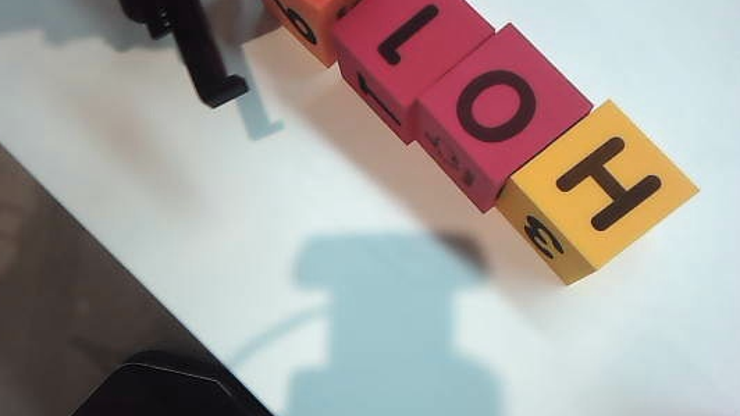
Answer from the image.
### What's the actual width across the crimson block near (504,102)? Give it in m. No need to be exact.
About 0.06 metres

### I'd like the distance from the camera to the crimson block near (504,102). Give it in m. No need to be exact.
About 0.26 metres

